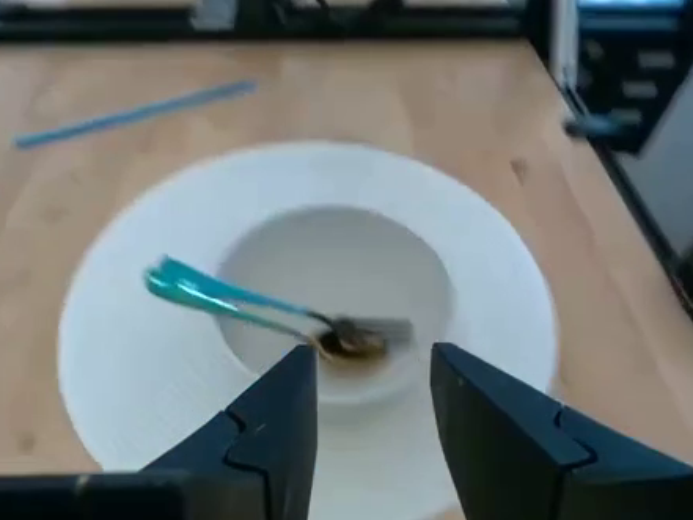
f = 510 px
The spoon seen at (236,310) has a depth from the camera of 299 millimetres.
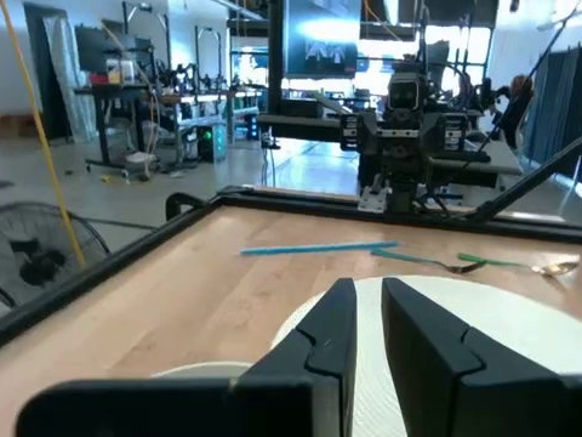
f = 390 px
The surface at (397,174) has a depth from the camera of 724 millimetres.
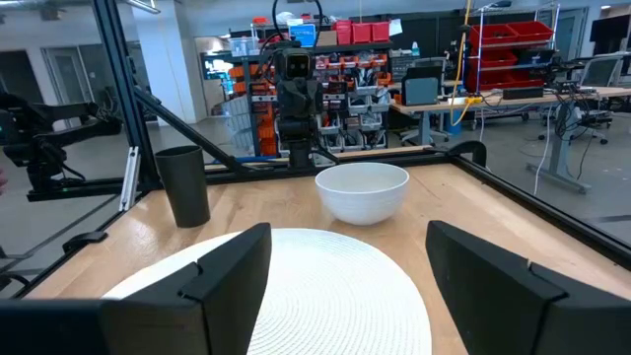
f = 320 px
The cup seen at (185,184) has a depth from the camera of 515 millimetres.
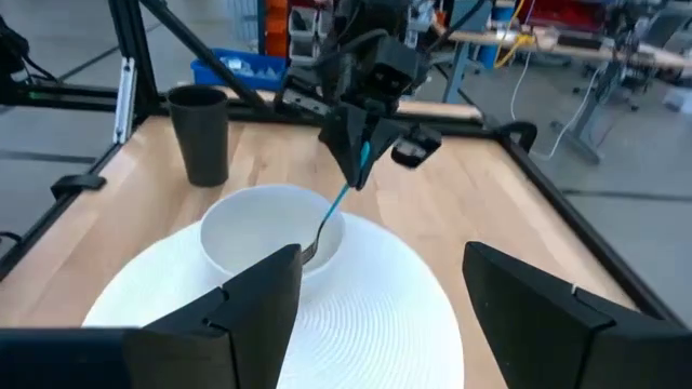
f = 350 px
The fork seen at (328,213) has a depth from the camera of 405 millimetres.
